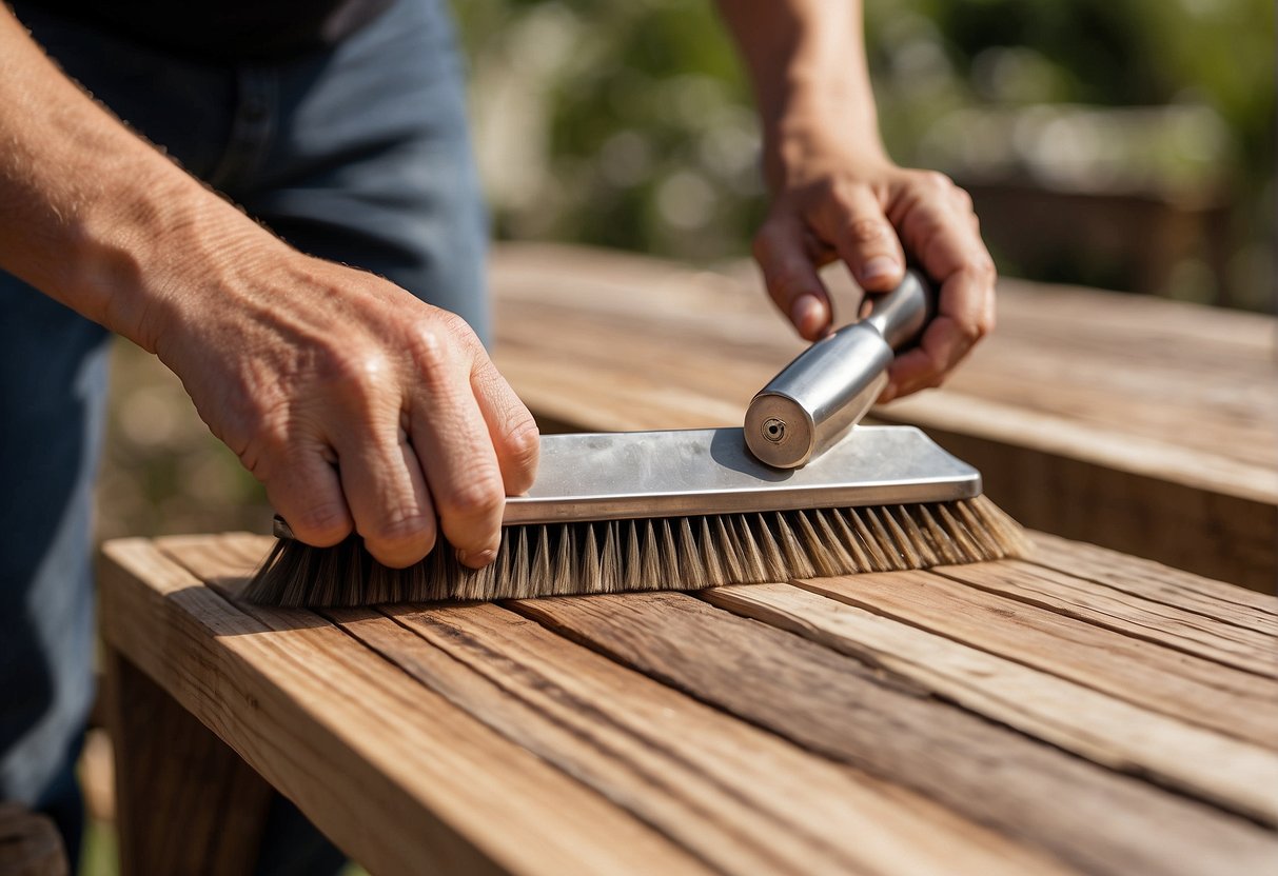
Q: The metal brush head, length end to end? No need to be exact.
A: around 0.34 m
